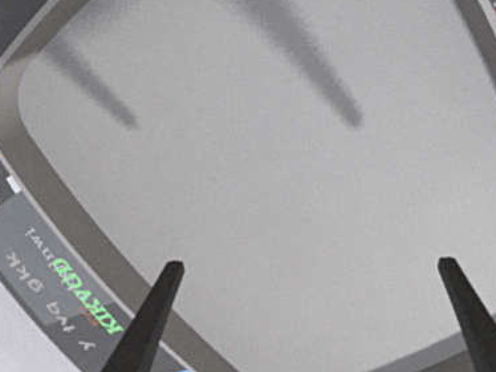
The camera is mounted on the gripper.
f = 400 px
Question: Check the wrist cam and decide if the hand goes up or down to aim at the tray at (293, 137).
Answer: up

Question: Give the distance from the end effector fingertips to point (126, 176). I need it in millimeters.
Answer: 107 mm

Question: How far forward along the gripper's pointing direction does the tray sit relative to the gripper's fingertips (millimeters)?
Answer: 54 mm

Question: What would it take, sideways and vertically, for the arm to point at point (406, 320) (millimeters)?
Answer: right 57 mm; down 82 mm

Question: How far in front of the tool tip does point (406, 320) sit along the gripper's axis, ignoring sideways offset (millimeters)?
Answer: 47 mm

